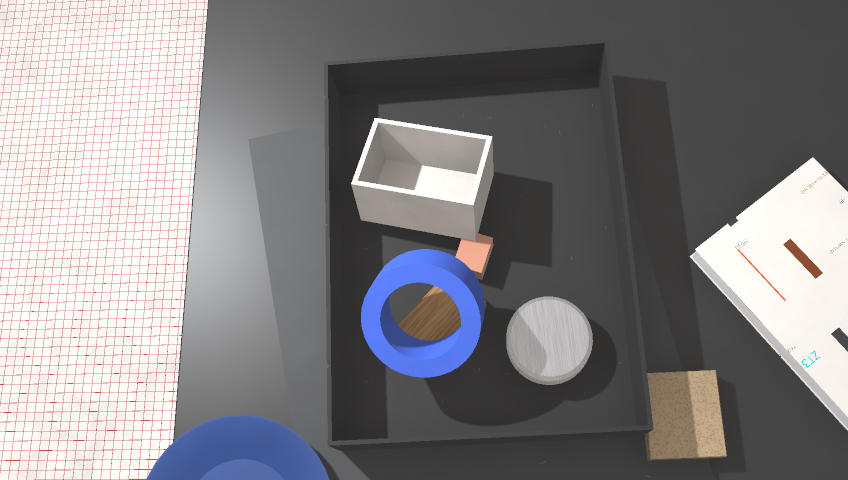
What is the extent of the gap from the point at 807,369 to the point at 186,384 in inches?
24.64

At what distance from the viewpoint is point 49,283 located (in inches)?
66.62

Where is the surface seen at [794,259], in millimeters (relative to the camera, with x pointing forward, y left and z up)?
(895, -371, -20)

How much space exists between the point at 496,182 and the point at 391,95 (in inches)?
6.27

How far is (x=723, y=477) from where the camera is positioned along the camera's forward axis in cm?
86.6

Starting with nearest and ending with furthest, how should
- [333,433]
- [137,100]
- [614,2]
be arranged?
[333,433] → [614,2] → [137,100]

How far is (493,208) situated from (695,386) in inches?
10.83

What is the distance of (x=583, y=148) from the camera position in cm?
97.3

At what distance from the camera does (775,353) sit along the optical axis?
0.90m

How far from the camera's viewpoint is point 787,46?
0.99m

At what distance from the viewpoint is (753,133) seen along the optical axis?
0.97 meters

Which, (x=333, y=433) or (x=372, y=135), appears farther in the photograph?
(x=372, y=135)

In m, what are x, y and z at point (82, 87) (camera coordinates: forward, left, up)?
(1.811, 0.693, 0.310)

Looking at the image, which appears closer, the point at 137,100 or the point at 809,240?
the point at 809,240

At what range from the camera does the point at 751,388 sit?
888 millimetres

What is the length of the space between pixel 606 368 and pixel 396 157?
1.031ft

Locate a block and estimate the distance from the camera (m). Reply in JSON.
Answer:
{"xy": [476, 253], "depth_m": 0.919}

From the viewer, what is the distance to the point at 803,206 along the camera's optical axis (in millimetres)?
910
